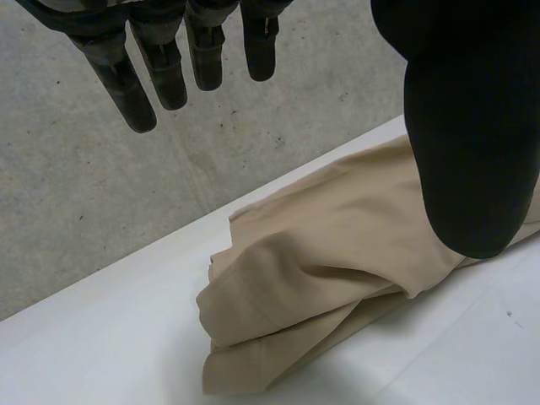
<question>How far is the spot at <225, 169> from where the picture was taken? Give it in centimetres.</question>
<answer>Maybe 69.2cm.</answer>
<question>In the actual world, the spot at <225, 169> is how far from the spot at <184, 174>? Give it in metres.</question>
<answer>Estimated: 0.086m.</answer>
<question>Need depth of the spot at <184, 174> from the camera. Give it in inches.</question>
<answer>About 25.8in from the camera.</answer>
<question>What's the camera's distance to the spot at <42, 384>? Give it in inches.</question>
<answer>The camera is 11.9in from the spot at <42, 384>.</answer>
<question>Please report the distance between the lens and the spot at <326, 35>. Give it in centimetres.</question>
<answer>Maybe 76.8cm.</answer>
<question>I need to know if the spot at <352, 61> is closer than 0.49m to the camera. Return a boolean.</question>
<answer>False</answer>
